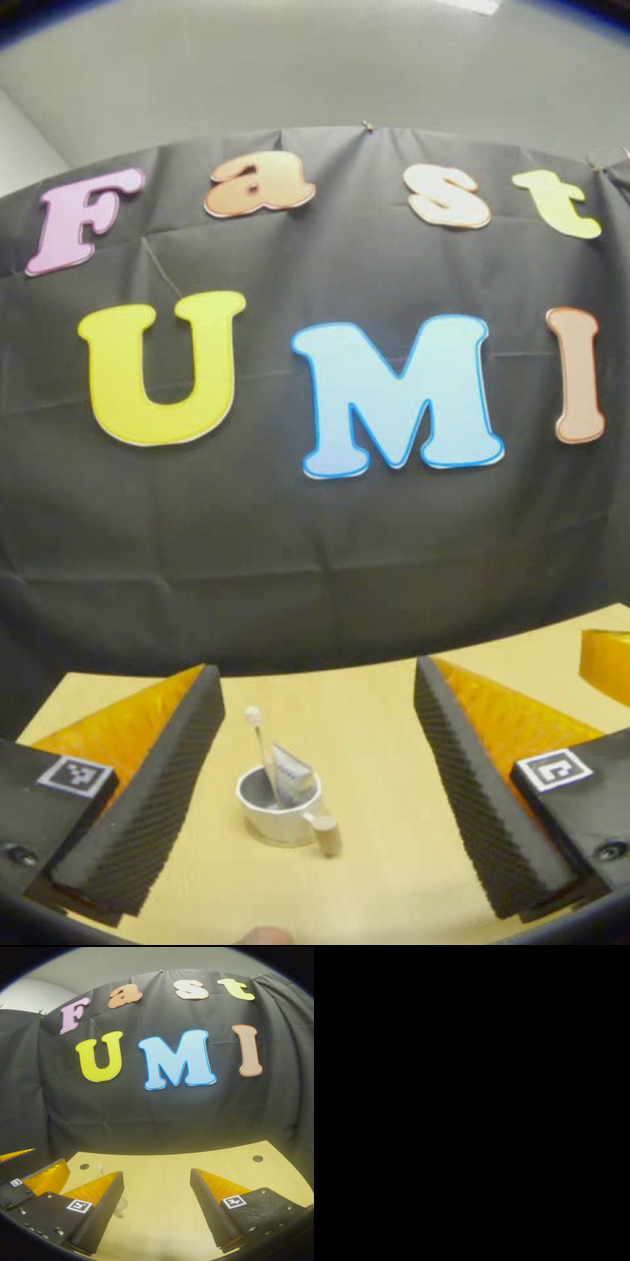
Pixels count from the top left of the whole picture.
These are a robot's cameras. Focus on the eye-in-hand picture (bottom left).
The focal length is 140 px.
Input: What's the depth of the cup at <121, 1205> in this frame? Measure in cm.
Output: 35.1 cm
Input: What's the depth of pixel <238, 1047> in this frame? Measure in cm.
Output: 56.5 cm
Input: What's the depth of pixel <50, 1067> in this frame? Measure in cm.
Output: 78.5 cm
